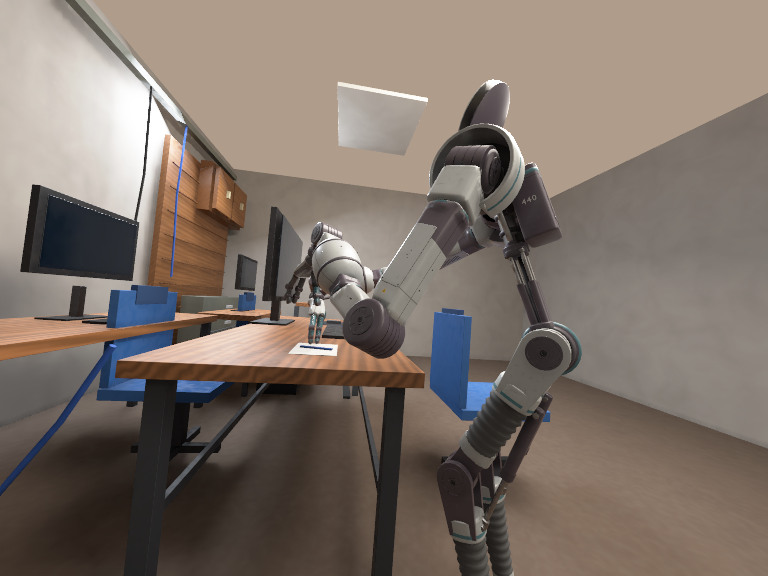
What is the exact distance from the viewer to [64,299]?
2118 mm

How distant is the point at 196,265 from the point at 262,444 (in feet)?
9.23

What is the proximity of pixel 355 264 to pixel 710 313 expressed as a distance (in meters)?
3.82

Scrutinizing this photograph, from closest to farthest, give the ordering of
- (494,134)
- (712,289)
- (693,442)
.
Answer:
(494,134)
(693,442)
(712,289)

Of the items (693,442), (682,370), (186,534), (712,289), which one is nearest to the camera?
(186,534)

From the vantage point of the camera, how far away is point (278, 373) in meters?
0.86

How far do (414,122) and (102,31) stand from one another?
2.64 metres

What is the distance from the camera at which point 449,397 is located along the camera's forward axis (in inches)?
60.82

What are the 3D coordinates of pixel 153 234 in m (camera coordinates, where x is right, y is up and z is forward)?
(-2.396, 0.556, 2.966)

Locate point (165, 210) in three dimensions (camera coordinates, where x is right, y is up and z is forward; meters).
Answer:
(-2.327, 0.825, 3.038)

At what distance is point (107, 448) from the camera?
5.379ft

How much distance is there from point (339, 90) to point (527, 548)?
3581 millimetres

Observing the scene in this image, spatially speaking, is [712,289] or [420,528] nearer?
[420,528]

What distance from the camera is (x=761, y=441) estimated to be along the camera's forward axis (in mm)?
2379

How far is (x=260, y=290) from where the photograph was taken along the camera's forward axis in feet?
16.16

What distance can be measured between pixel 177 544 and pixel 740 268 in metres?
4.44

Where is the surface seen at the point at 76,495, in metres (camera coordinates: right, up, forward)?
(-1.366, -0.922, 1.267)

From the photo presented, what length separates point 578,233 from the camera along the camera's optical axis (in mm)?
4442

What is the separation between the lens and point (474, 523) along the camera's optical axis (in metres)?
0.74

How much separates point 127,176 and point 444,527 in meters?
3.60

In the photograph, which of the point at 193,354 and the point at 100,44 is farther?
the point at 100,44

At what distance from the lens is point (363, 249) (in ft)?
17.09

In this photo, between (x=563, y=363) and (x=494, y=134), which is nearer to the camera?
(x=563, y=363)
